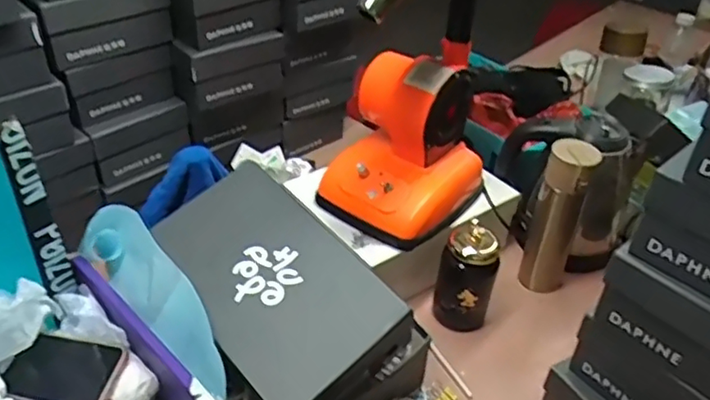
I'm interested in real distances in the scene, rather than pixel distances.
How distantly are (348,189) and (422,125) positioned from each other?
138 mm

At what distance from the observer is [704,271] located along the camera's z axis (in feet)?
1.741

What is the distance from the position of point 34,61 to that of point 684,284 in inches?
30.99

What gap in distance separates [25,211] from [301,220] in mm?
296

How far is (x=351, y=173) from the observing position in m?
0.862

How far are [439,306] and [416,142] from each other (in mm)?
239

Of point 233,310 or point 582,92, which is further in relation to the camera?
point 582,92

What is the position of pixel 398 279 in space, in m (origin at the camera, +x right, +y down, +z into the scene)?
(0.061, 0.111, 0.850)

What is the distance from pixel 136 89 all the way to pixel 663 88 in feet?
3.141

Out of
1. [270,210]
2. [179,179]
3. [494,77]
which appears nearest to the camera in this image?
[270,210]

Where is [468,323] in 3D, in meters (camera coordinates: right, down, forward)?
(0.160, 0.174, 0.864)

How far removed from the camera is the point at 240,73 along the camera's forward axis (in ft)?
3.137

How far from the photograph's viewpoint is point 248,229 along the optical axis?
729mm

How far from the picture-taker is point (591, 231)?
0.971 metres

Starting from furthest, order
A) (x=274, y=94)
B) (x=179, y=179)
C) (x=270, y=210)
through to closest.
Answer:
1. (x=274, y=94)
2. (x=179, y=179)
3. (x=270, y=210)

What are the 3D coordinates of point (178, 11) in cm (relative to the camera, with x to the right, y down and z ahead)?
(-25.5, -27.2, 88.4)

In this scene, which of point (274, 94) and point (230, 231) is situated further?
point (274, 94)

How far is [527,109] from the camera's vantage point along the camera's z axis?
117.7 cm

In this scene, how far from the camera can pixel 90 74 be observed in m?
0.856

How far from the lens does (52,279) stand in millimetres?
714

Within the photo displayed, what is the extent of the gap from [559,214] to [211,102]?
0.539 m

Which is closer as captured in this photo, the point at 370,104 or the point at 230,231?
the point at 230,231

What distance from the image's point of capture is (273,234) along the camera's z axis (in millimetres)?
722
